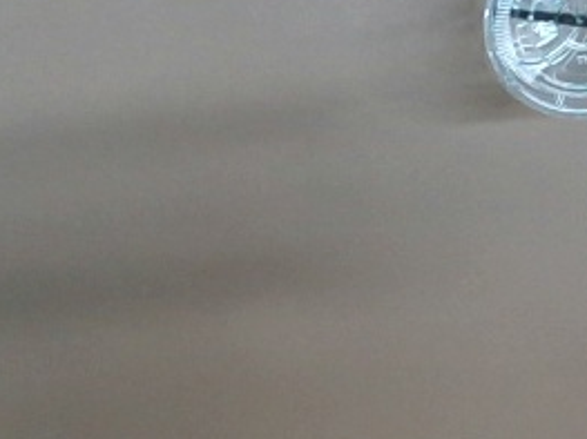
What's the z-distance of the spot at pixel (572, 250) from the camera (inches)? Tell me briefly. The spot at pixel (572, 250) lies at roughly 23.4 inches from the camera.
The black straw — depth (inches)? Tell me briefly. The depth of the black straw is 17.0 inches.
